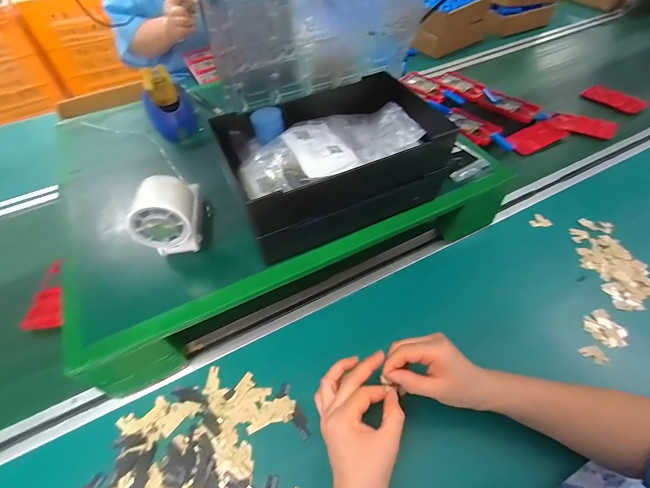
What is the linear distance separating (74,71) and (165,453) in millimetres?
1649

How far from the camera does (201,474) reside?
372 mm

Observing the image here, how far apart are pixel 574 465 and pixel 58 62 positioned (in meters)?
1.929

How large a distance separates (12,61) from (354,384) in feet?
5.707

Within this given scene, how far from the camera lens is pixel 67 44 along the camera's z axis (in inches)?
53.07

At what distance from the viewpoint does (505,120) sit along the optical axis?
0.732 metres

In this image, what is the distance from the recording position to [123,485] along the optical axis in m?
0.368

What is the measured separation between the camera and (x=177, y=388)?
431 mm

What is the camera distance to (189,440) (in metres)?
0.395

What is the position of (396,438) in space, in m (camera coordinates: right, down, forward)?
(0.066, 0.179, 0.316)

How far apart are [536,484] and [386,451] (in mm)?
200

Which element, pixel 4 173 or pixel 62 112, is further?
pixel 4 173

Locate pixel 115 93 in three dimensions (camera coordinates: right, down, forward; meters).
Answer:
(-0.465, -0.334, 0.767)

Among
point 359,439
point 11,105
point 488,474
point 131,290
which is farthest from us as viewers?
point 11,105

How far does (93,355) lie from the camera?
35.6 centimetres

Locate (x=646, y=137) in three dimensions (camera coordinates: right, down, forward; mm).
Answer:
(631, -209, 678)

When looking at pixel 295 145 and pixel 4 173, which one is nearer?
pixel 295 145

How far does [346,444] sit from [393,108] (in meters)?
0.367

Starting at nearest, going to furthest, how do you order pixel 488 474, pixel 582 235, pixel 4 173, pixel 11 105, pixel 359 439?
pixel 359 439 < pixel 488 474 < pixel 582 235 < pixel 4 173 < pixel 11 105

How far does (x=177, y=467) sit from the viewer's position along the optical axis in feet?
1.233

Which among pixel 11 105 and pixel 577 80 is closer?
pixel 577 80

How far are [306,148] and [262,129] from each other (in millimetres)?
68

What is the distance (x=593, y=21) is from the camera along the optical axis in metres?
1.007
